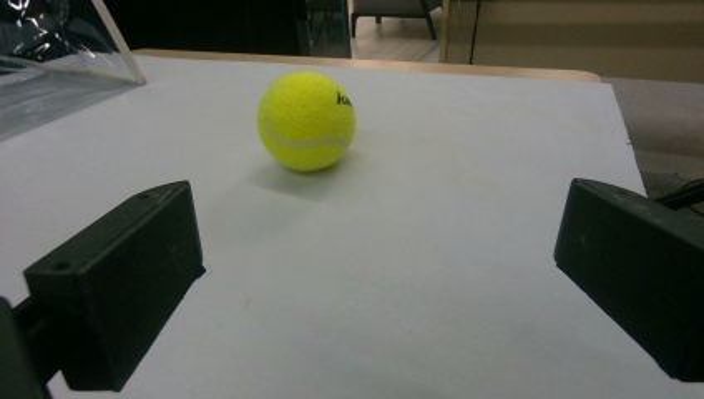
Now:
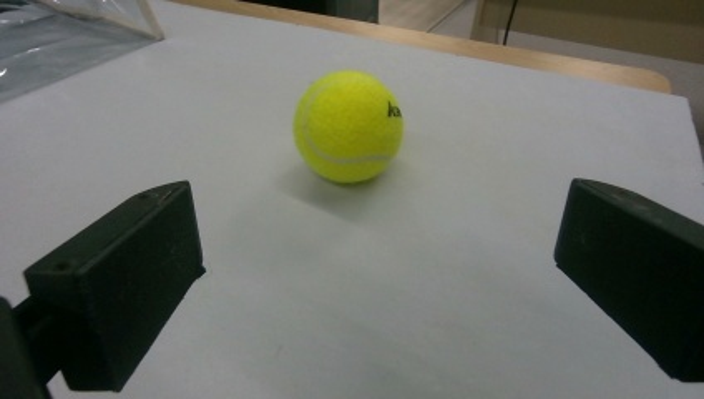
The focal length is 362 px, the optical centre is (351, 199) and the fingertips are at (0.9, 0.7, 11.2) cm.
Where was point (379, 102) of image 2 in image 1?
[328, 91]
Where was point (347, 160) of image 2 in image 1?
[305, 144]
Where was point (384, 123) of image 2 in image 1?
[334, 109]
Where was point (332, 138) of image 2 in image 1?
[290, 124]
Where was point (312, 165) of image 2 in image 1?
[276, 155]
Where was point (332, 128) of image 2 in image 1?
[289, 115]
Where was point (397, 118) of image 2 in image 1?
[347, 106]
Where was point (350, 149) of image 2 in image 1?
[307, 133]
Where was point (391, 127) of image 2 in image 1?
[341, 112]
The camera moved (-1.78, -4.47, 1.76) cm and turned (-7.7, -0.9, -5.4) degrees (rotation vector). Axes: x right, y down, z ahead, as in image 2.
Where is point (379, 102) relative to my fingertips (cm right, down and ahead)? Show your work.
Match in image 1: (328, 91)
Lens distortion: small
With the camera's turn undone = (328, 91) rotated by (7.7, 0.9, 5.4) degrees = (346, 34)
Shift in y = 34 - 102 = -68 px
Pixels from centre = 34 - 199 = -165 px
Depth = (focal length × move down - pixels from centre × move ahead) / shift = (362 × (-4.47) - (-165) × 1.76) / (-68) = (-1618.14 - (-290.4)) / (-68) = -1327.74 / (-68) = 19.5 cm
Right of the camera = (x - centre x) × depth / focal length = (379 - 351) × 19.5 / 362 = 1.5 cm
Down from the camera = (y - centre y) × depth / focal length = (102 - 199) × 19.5 / 362 = -5.2 cm
Offset = (right, down, depth) - fingertips = (1.5, -5.2, 19.5) - (0.9, 0.7, 11.2) = (0.6, -5.9, 8.3) cm
Between the fingers? no
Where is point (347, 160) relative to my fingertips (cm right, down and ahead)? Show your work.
Match in image 1: (305, 144)
Lens distortion: small
With the camera's turn undone = (305, 144) rotated by (7.7, 0.9, 5.4) degrees = (317, 89)
Shift in y = 89 - 160 = -71 px
Pixels from centre = 89 - 199 = -110 px
Depth = (focal length × move down - pixels from centre × move ahead) / shift = (362 × (-4.47) - (-110) × 1.76) / (-71) = (-1618.14 - (-193.6)) / (-71) = -1424.54 / (-71) = 20.1 cm
Right of the camera = (x - centre x) × depth / focal length = (347 - 351) × 20.1 / 362 = -0.2 cm
Down from the camera = (y - centre y) × depth / focal length = (160 - 199) × 20.1 / 362 = -2.2 cm
Offset = (right, down, depth) - fingertips = (-0.2, -2.2, 20.1) - (0.9, 0.7, 11.2) = (-1.1, -2.9, 8.9) cm
Between the fingers? no
